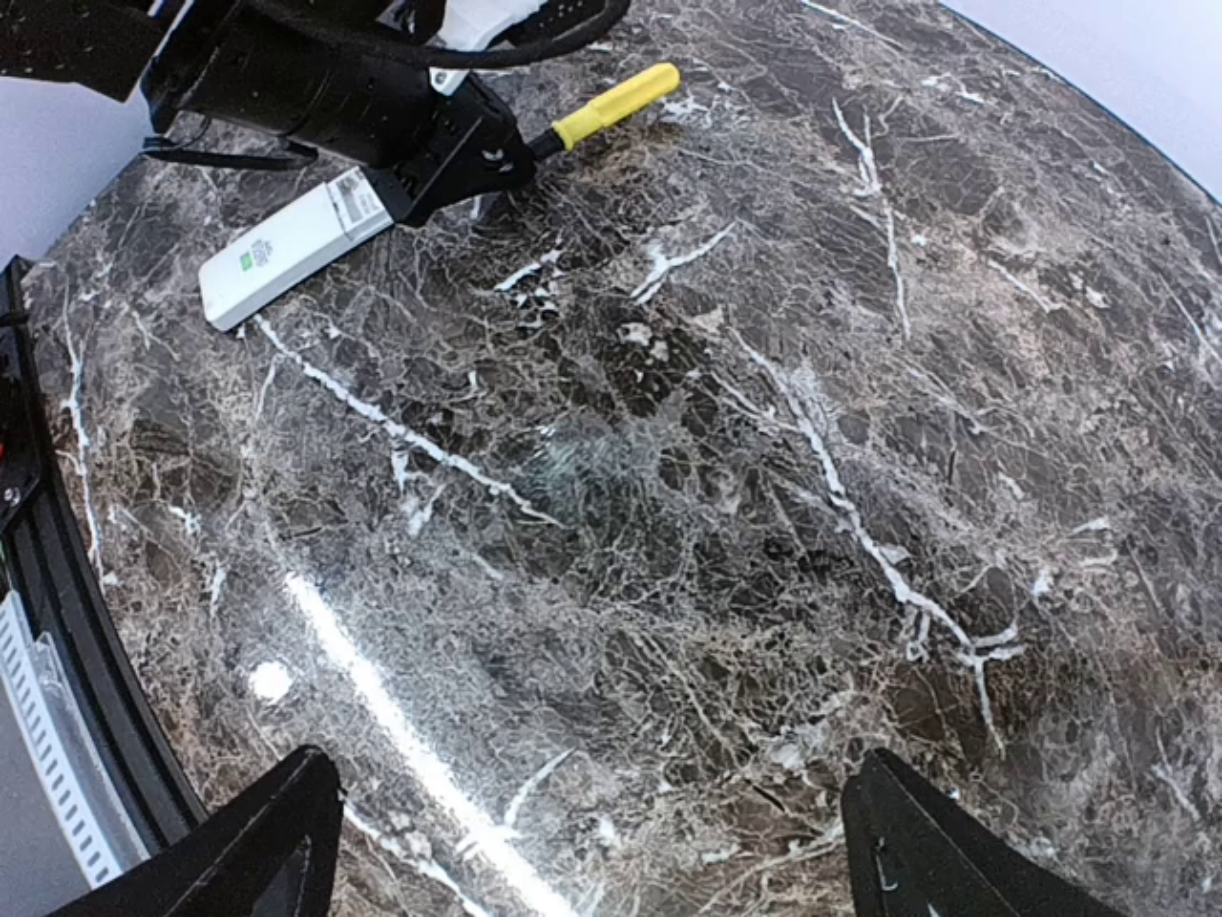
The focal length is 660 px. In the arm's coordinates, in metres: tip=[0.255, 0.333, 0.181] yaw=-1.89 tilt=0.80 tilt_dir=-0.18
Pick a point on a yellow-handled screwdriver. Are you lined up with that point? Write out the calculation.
Yellow-handled screwdriver: at (646, 86)
Going straight down, the gripper lands at: (656, 725)
Gap right in the image ≈ 0.010 m
Gap up in the image ≈ 0.326 m
Image right, in the arm's axes = (cos(yaw), sin(yaw)) = (cos(-1.89), sin(-1.89)) = (-0.314, -0.949)
Image up, in the arm's axes = (-sin(yaw), cos(yaw)) = (0.949, -0.314)
Move = gap right × image right + gap up × image up = 0.010 × (-0.314, -0.949) + 0.326 × (0.949, -0.314) = (0.306, -0.112) m
New position = tip + move = (0.255, 0.333) + (0.306, -0.112) = (0.561, 0.221) m
Length of the move = √(0.306² + (-0.112)²) = 0.326 m
Lined up (within 0.02 m)? 0.326 ≥ 0.02, so no
